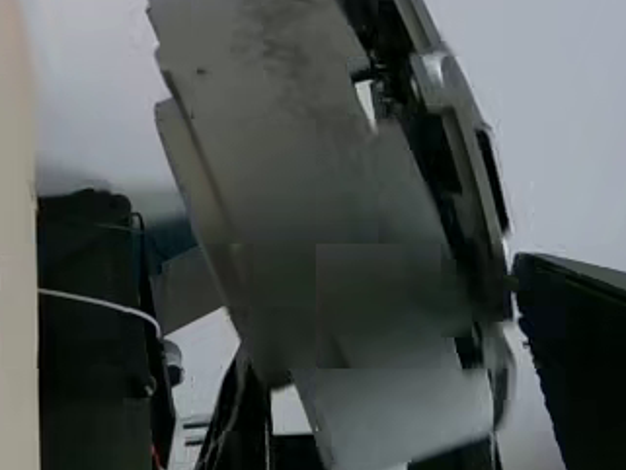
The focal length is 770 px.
Operator: What's the camera's distance to the spot at pixel (375, 254) (cm)? Leave out the unit.
Robot: 9.7
Operator: Can you estimate how far the spot at pixel (307, 338) is from the spot at pixel (225, 285) (cm)? Leave out the unit.
Robot: 1.2
Operator: How far into the scene is the spot at pixel (307, 338), counting from the camera (cm)? Leave out the unit.
Robot: 9.6
Operator: How much distance lies between the spot at pixel (287, 131) and the spot at pixel (426, 392), point to point (cm)? Leave out the unit.
Robot: 3.8
Operator: What is the depth value of the spot at pixel (287, 131) (cm)? Leave out the unit.
Robot: 9.9
Operator: Please report the distance between the lens and the spot at pixel (201, 188). Use cm. Leave out the unit.
Robot: 9.8
Operator: How far from the camera would you say the spot at pixel (225, 285) is (cm)? Leave out the unit.
Robot: 9.6
